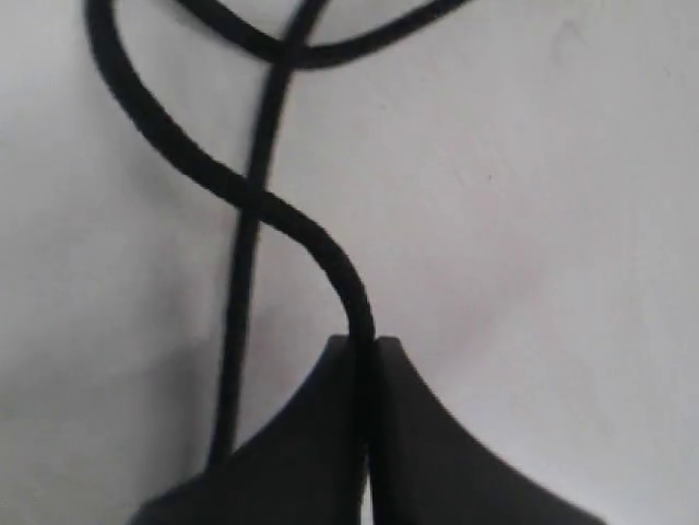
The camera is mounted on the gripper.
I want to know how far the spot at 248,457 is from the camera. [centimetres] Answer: 6.9 cm
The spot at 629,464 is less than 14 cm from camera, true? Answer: No
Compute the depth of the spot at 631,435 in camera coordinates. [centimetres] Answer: 27.7 cm
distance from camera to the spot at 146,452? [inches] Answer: 5.9 in
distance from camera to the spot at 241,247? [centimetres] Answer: 15.3 cm
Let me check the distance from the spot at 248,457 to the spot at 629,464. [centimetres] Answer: 27.7 cm
